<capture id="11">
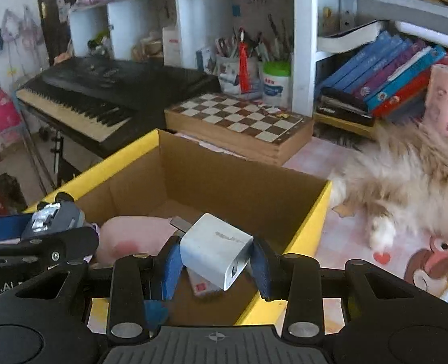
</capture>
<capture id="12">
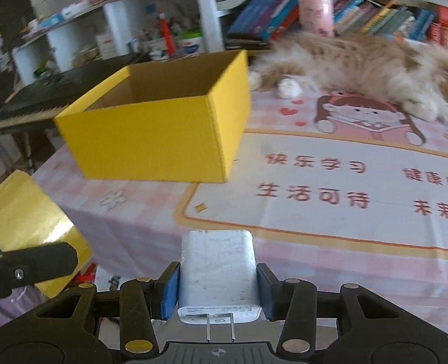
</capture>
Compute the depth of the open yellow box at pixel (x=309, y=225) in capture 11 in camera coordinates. The camera is 10 inches from the open yellow box at pixel (x=309, y=225) in capture 11.
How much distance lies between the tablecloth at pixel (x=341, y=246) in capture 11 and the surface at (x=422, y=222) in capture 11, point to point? approx 5 inches
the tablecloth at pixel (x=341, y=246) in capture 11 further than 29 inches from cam Nope.
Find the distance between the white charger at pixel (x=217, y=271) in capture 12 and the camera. It's roughly 5 inches from the lens.
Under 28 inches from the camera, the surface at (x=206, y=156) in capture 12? Yep.
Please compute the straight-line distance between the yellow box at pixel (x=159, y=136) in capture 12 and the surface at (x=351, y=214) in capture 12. approx 9 inches
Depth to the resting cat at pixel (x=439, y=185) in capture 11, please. I'd estimate 13 inches.
